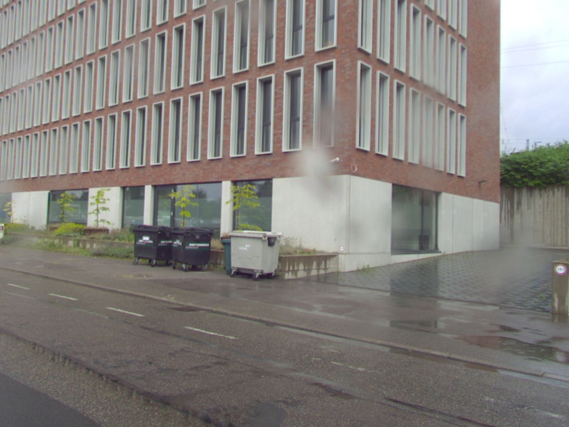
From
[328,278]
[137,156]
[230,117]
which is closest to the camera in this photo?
[328,278]

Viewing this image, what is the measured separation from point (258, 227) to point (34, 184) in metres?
20.2

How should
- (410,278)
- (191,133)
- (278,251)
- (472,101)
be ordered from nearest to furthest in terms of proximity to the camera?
1. (278,251)
2. (410,278)
3. (191,133)
4. (472,101)

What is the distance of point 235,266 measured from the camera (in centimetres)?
1368

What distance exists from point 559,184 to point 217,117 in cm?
2569

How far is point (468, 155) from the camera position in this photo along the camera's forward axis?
25.2 m

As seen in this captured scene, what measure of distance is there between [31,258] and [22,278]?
7186mm

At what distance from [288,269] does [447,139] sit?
12523mm

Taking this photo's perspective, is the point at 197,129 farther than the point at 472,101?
No

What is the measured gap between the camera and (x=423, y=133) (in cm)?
2101

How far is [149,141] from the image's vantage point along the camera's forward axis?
23347 mm

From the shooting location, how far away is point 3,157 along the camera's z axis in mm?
34675

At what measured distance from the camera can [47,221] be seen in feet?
97.7

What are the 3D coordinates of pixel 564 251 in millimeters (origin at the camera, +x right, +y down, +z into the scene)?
(18366, 2383, 34478)

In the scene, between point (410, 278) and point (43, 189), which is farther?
point (43, 189)

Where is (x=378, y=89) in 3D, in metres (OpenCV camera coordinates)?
(3.36, -4.37, 17.92)

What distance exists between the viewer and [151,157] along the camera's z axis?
905 inches

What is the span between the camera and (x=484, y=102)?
89.5 feet

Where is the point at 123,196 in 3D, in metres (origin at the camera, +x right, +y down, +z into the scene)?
(-8.42, -0.88, 24.72)

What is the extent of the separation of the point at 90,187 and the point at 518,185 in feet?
94.9

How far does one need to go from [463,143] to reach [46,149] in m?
25.1

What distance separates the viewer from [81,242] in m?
22.2

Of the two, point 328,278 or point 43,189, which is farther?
point 43,189
